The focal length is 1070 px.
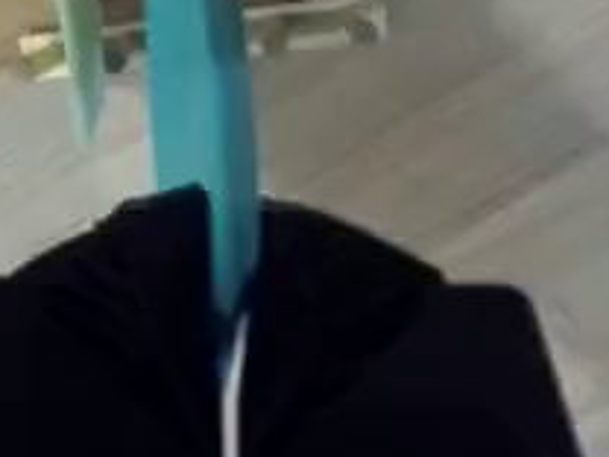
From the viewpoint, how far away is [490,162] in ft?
1.292

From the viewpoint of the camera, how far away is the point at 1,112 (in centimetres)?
37.8

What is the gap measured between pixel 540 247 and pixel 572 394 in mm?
60

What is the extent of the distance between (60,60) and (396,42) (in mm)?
118

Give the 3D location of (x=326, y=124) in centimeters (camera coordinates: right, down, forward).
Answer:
(0.8, -3.8, 38.6)

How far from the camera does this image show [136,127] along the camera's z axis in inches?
15.04

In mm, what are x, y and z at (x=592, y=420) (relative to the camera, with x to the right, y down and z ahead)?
(108, 72, 424)

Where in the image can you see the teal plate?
[197, 65]

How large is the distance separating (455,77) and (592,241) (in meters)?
0.081

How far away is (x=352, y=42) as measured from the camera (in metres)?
0.369

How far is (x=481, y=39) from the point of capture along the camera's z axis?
1.249 feet

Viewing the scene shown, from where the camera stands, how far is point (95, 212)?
1.281 ft

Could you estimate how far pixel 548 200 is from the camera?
0.399 meters

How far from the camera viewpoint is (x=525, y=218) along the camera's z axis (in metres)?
0.401
